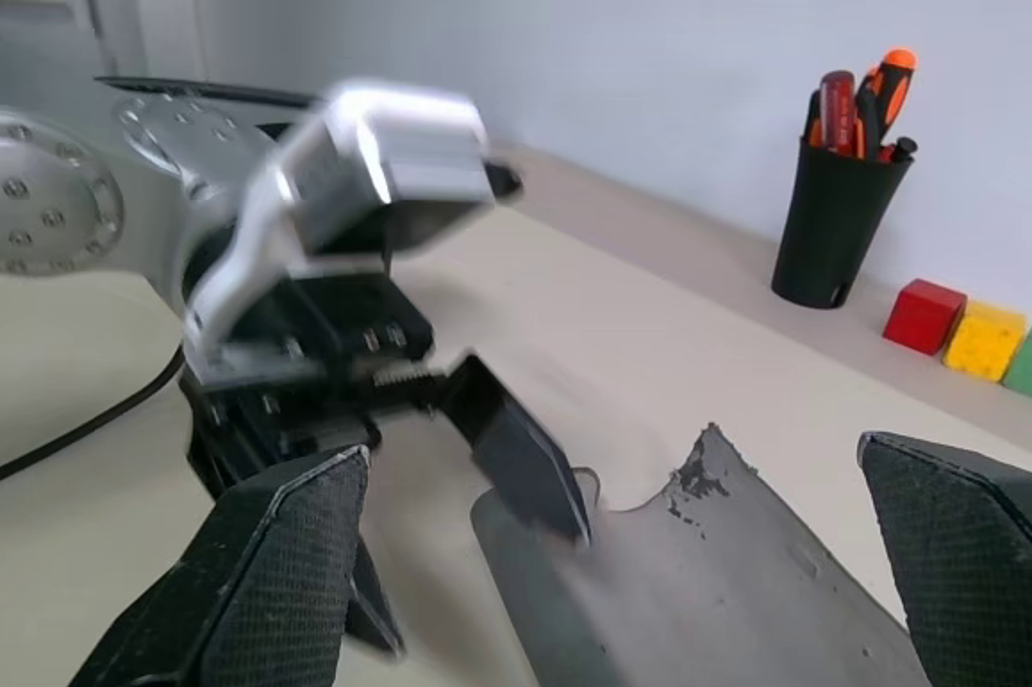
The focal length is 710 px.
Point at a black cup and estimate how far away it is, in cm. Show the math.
Position in the image: (815, 254)
Edges: (823, 308), (854, 157)
Apparent size = sqrt((854 - 823)^2 + (308 - 157)^2) = 154 px
Real size ≈ 11.2 cm
Distance from the camera = focal length * real size / apparent size = 710 * 11.2 / 154 = 51.6 cm
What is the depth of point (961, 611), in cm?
7.7
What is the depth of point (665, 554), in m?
0.286
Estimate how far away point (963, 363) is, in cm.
48.1
